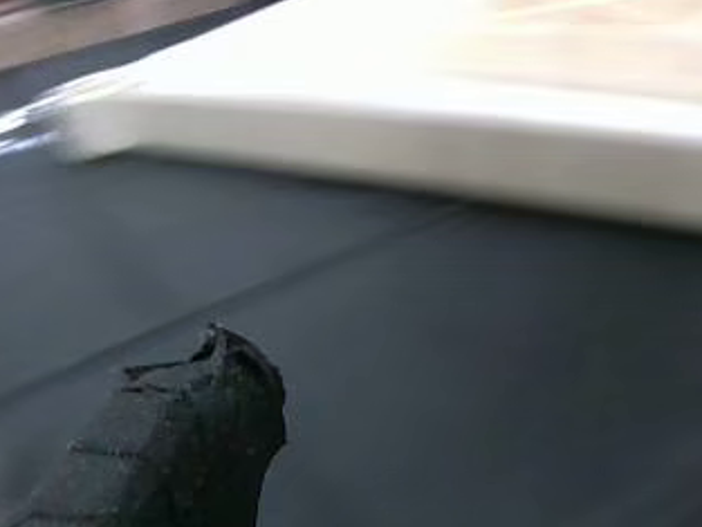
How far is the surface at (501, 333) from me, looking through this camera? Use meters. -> About 0.293 meters from the camera.
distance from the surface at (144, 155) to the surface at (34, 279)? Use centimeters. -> Just about 13.5 centimeters.
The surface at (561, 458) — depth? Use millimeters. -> Close to 232 millimeters.
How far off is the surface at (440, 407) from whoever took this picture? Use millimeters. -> Estimated at 266 millimeters.
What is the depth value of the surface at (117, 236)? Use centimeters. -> About 43.8 centimeters from the camera.
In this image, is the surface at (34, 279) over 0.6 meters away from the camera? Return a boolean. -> false
